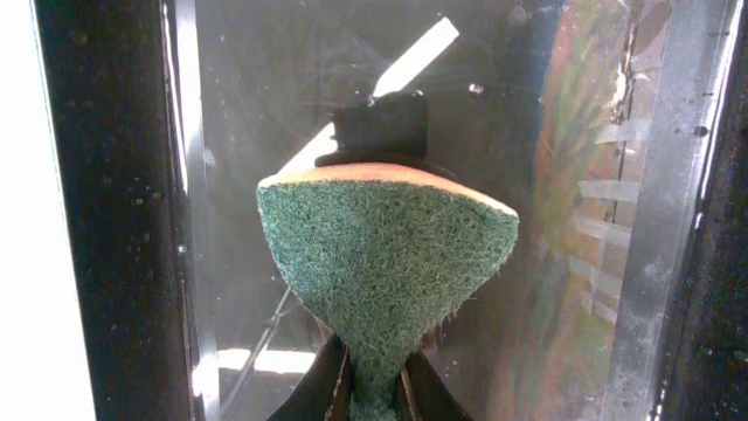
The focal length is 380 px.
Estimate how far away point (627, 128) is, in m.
0.12
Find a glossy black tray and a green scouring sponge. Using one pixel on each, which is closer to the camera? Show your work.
Glossy black tray: at (106, 211), depth ≈ 10.3 cm
Green scouring sponge: at (386, 275), depth ≈ 7.9 cm
Comparison: 7.9 < 10.3
Answer: green scouring sponge
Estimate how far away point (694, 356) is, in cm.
12.4
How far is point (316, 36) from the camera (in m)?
0.12
